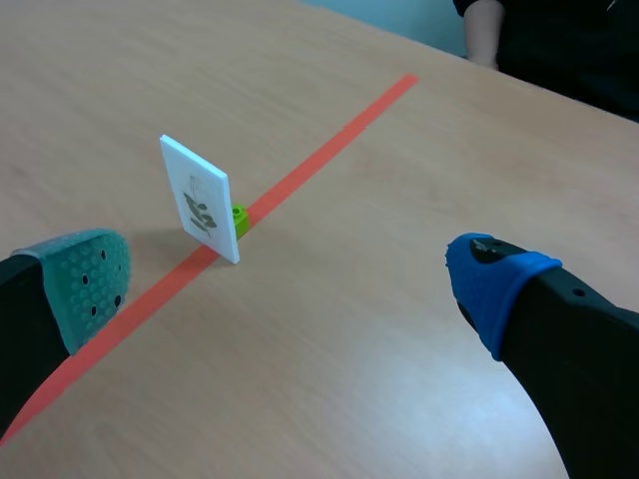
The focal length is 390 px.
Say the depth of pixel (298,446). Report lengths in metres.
Looks like 0.254 m.
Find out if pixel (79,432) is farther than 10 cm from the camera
Yes
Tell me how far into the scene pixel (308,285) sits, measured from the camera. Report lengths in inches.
Maybe 13.0 in.
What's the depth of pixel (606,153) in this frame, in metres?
Looks like 0.466 m.
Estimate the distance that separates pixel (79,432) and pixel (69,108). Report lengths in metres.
Roughly 0.376 m in a straight line.
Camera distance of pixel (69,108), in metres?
Roughly 0.456 m from the viewpoint.
